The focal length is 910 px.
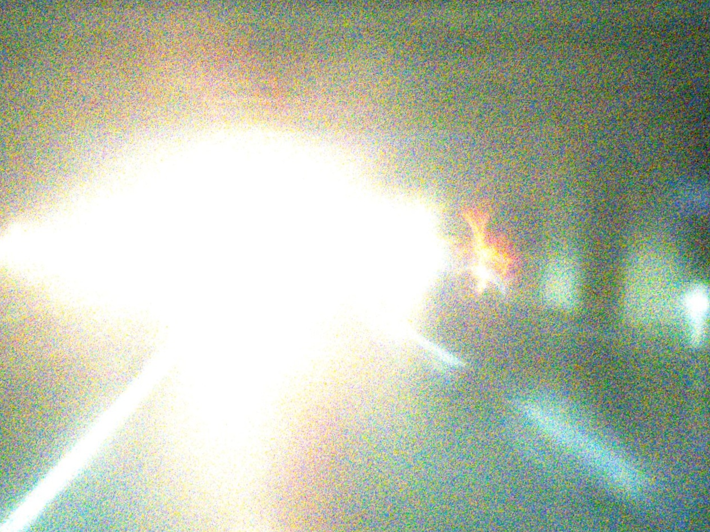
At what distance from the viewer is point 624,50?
53.6 feet

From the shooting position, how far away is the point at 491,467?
21.4 feet

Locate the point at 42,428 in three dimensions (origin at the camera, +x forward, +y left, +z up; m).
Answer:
(7.40, 2.57, -1.28)

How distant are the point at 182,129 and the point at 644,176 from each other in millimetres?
19638

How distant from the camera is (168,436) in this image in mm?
7350

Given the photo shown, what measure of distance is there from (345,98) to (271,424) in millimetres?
16571

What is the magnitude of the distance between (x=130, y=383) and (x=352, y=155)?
162 ft

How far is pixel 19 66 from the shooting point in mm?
22537

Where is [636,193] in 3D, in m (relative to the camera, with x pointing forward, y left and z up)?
(16.61, -4.99, 1.23)

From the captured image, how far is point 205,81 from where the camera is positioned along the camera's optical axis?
21.5 m

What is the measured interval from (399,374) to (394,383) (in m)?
5.10

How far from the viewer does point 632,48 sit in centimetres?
1945

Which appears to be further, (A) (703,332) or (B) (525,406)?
(A) (703,332)

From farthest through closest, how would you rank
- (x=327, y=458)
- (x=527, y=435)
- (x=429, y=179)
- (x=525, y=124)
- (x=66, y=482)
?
(x=429, y=179), (x=525, y=124), (x=527, y=435), (x=327, y=458), (x=66, y=482)

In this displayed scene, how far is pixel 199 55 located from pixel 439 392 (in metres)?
14.4

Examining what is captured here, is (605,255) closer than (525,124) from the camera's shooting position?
Yes

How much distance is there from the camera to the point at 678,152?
16436 millimetres

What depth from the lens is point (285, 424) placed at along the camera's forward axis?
760cm

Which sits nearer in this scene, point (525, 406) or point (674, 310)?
point (525, 406)

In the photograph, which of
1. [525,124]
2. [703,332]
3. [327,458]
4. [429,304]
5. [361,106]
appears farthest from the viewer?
[429,304]

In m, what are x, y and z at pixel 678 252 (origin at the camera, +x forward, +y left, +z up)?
(16.51, -5.68, 0.23)

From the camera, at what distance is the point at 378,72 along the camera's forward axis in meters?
20.6

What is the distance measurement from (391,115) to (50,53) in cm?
935
